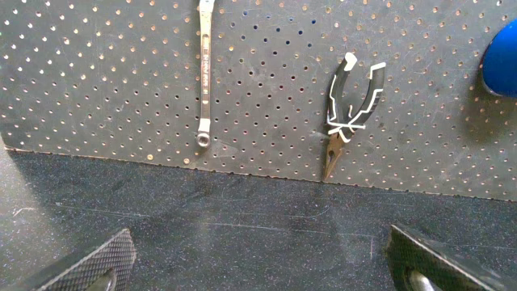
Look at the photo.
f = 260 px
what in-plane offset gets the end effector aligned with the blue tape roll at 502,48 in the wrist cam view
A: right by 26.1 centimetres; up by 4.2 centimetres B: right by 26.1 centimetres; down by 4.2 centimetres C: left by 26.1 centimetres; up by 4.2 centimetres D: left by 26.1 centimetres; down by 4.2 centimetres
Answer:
A: right by 26.1 centimetres; up by 4.2 centimetres
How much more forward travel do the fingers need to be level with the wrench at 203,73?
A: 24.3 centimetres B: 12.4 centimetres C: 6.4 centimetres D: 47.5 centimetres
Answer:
A: 24.3 centimetres
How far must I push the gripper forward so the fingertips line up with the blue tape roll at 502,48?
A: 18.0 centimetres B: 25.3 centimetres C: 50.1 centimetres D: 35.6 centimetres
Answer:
B: 25.3 centimetres
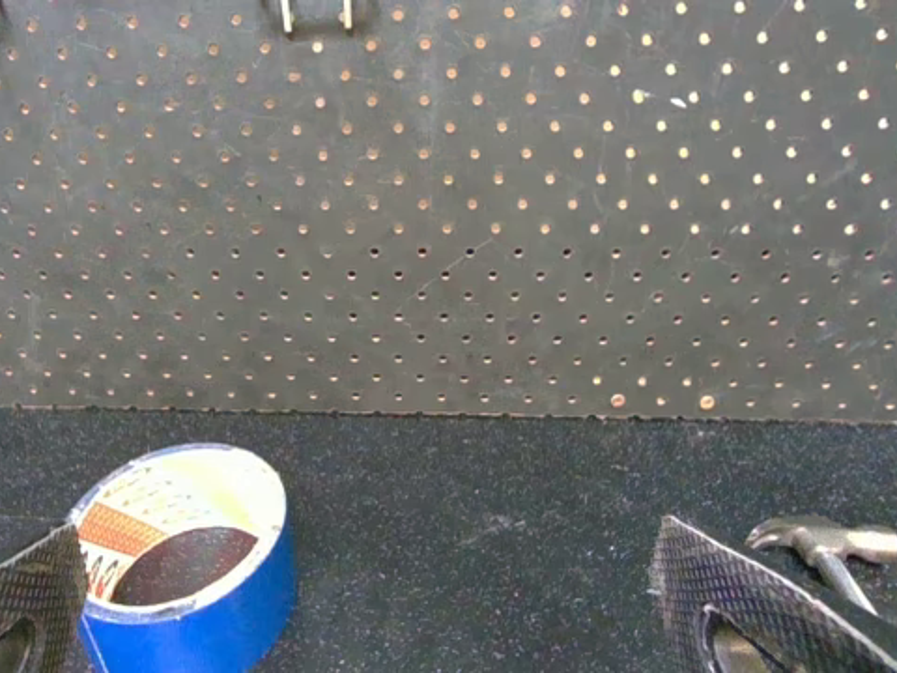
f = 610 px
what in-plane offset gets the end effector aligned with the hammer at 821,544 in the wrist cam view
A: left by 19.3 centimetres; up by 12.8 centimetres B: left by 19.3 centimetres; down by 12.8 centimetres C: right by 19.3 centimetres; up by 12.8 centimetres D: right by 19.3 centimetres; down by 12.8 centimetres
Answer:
D: right by 19.3 centimetres; down by 12.8 centimetres
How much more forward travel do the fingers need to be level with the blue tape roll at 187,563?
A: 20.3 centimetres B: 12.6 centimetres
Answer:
B: 12.6 centimetres
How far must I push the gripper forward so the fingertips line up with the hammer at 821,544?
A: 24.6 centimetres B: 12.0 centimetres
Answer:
B: 12.0 centimetres
